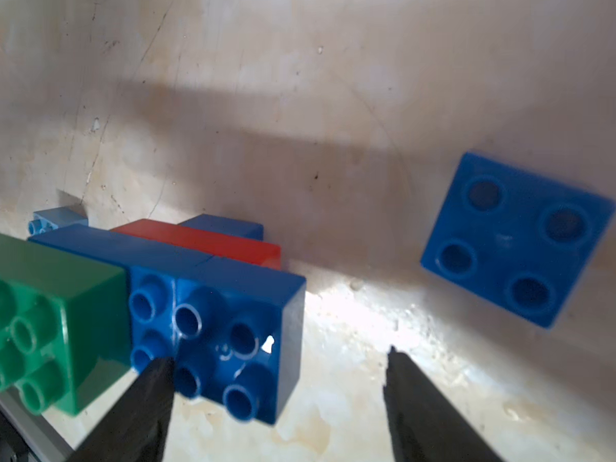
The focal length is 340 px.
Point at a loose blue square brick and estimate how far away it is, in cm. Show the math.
Pixel: (517, 238)
Endpoints: (482, 298), (542, 176)
Apparent size = √((542 - 482)² + (298 - 176)²) = 136 px
Physical size ≈ 3.1 cm
Depth = focal length · physical size / apparent size = 340 · 3.1 / 136 = 7.8 cm
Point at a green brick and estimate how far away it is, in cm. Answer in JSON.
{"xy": [19, 315], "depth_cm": 8.3}
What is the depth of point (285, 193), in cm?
14.2
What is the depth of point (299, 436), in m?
0.152
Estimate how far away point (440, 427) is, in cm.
6.9
